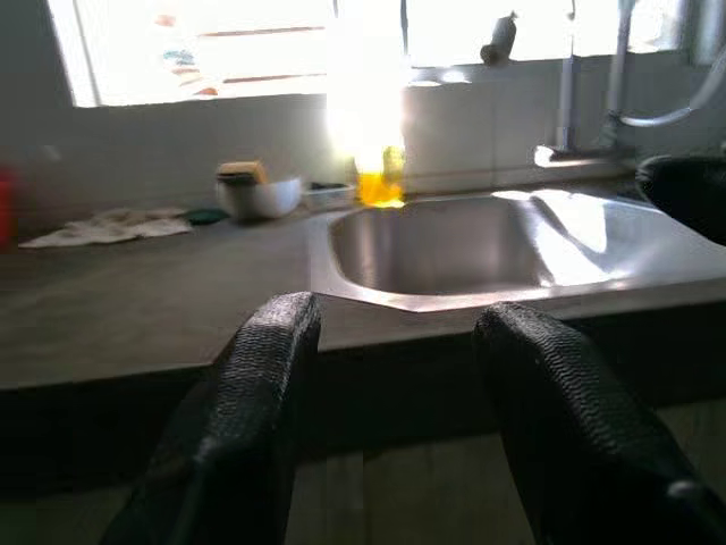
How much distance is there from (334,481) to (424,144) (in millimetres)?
623

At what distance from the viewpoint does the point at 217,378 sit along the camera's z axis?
6.5cm

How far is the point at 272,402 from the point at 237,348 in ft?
0.046

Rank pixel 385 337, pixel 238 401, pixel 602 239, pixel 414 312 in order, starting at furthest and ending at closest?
pixel 602 239, pixel 414 312, pixel 385 337, pixel 238 401

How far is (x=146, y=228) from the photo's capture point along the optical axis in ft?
2.237

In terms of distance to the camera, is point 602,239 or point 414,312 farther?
point 602,239

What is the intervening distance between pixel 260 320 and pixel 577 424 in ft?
0.171

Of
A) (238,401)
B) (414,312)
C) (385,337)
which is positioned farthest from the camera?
(414,312)

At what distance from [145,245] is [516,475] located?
0.608m

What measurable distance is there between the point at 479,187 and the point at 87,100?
689mm

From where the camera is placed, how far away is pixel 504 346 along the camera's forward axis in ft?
0.290

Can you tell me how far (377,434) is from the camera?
0.291 m

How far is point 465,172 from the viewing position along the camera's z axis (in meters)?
0.831

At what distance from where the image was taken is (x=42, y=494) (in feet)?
0.888

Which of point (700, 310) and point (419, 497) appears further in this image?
point (419, 497)

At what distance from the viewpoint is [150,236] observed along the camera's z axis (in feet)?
2.119

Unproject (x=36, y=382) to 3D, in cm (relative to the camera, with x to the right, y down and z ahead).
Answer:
(-19.2, 6.4, 26.5)

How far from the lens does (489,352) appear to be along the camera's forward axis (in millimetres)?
97

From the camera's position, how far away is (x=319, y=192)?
72.5 centimetres

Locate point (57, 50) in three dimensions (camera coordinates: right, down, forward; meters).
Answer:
(-0.485, -0.346, 0.711)

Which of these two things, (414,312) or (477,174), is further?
(477,174)

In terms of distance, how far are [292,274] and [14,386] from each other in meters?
0.226

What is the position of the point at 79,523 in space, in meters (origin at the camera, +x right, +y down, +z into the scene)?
(-0.186, 0.163, 0.295)
